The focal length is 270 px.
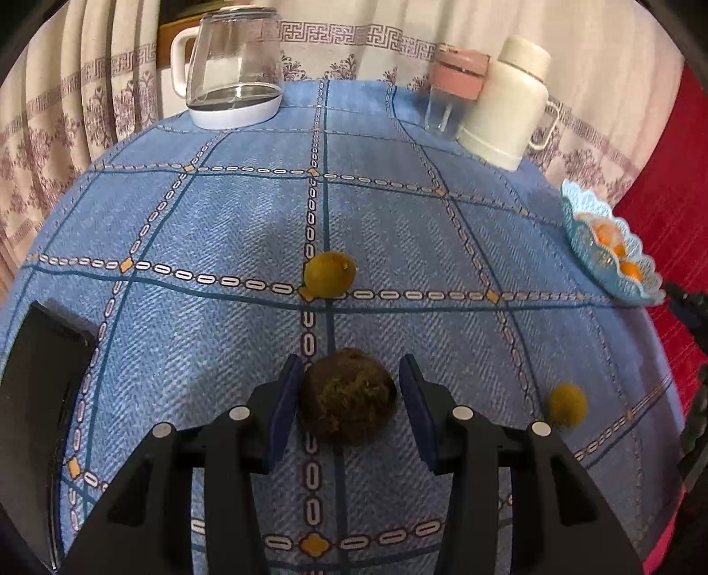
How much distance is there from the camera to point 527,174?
0.38 m

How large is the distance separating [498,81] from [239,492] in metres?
0.51

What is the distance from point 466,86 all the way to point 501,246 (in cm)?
28.9

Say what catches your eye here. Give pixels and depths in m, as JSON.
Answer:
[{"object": "brown fruit", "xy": [348, 396], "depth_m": 0.101}]

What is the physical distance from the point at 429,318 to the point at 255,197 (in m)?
0.16

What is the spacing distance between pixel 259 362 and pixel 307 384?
1.15 inches

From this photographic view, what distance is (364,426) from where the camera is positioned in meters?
0.10

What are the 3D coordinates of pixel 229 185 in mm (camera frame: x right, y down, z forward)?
(-103, -89, 201)

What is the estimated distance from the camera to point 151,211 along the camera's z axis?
0.545ft

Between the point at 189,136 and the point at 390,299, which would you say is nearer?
the point at 390,299

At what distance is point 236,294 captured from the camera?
0.465ft

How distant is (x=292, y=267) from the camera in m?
0.16

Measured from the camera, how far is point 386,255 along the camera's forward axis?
182 millimetres

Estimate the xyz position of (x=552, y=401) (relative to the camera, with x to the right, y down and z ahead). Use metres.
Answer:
(0.120, 0.066, 0.119)

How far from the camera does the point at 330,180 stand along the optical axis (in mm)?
227

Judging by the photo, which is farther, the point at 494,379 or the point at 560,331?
the point at 560,331

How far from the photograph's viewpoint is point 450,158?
31.7cm

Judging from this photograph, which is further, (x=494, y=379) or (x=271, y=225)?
(x=271, y=225)
